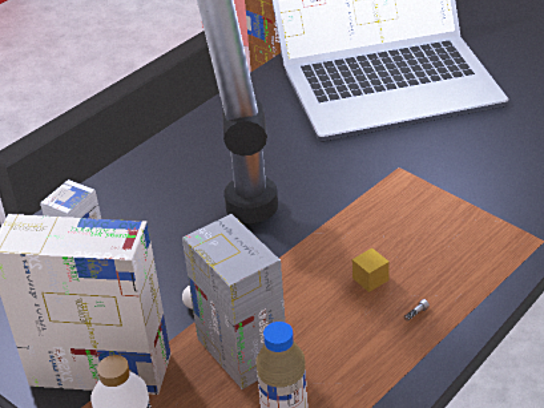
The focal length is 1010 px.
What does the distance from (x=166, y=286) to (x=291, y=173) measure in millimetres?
272

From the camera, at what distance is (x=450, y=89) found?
62.15 inches

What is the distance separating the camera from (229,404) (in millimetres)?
1145

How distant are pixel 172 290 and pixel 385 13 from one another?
2.153 feet

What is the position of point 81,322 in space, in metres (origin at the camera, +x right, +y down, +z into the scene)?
(-0.202, 0.126, 1.101)

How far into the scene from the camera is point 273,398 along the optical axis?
106.8cm

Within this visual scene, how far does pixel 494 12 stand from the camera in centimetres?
178.1

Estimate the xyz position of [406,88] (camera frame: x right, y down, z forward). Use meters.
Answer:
(0.213, -0.184, 1.588)

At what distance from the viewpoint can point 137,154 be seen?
4.968 feet

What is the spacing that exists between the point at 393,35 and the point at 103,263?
82.1 cm

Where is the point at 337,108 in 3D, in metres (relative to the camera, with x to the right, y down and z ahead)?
(0.101, -0.148, 1.557)

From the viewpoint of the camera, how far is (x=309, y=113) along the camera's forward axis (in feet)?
5.085

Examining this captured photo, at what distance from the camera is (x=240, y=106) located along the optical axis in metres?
1.269

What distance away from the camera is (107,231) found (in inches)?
41.94

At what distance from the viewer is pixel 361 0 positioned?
1.667 metres

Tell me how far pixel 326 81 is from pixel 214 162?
25.2cm
